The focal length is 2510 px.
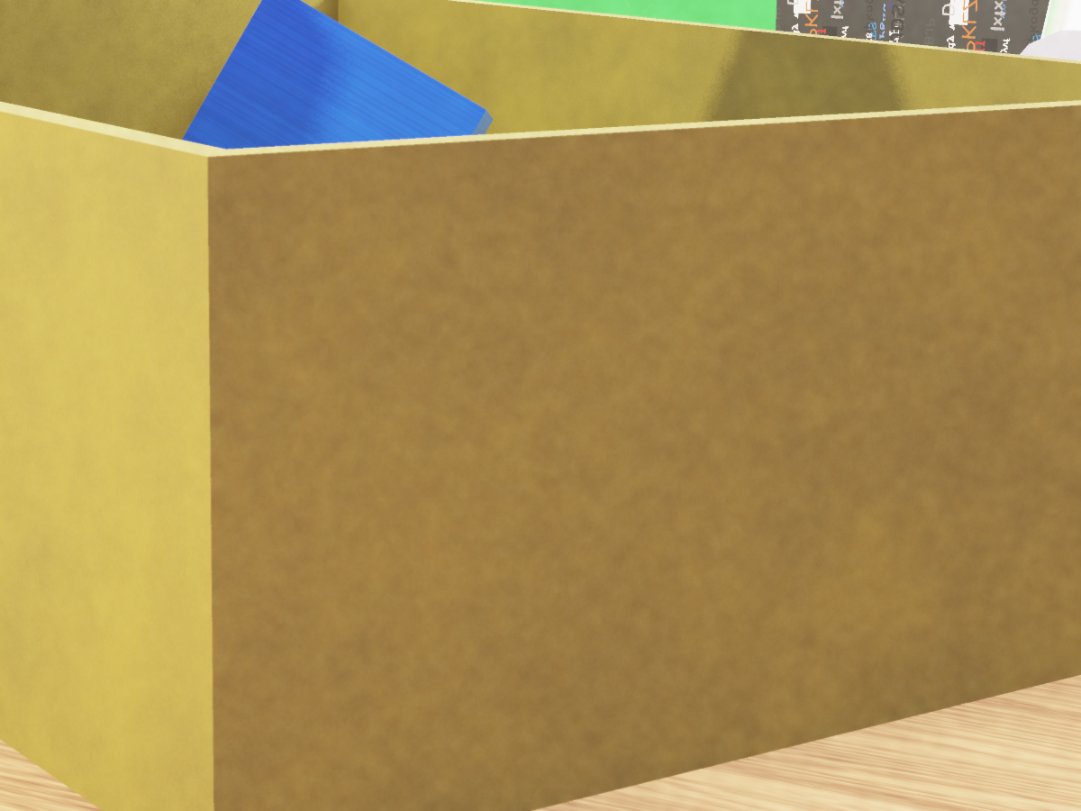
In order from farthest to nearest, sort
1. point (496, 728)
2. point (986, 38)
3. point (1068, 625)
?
point (986, 38) > point (1068, 625) > point (496, 728)

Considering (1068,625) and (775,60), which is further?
(775,60)

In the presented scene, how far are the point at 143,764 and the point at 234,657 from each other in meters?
0.050

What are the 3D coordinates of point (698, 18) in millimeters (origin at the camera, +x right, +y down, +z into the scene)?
(262, -640, 4159)

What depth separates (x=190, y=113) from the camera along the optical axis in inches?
47.30

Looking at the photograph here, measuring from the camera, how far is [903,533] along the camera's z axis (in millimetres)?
694

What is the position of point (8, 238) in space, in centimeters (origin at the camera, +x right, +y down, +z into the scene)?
(-13.5, -4.2, 63.7)

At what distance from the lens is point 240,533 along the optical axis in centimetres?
56.9

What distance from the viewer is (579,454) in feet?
2.040

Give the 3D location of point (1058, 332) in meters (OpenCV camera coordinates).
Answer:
(0.147, -0.021, 0.716)

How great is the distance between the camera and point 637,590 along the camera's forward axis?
641 millimetres

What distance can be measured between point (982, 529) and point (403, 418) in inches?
7.97

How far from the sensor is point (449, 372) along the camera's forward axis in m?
0.594

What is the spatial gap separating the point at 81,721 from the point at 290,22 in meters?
0.263

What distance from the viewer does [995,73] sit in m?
0.885

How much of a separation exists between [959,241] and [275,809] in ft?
0.804

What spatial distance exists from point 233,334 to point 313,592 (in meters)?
0.066

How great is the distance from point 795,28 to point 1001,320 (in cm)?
48.7

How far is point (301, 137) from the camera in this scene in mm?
801

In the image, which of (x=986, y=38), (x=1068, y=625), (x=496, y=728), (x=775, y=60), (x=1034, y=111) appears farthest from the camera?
(x=986, y=38)

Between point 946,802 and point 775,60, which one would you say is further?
point 775,60

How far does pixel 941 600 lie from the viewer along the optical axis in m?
0.708
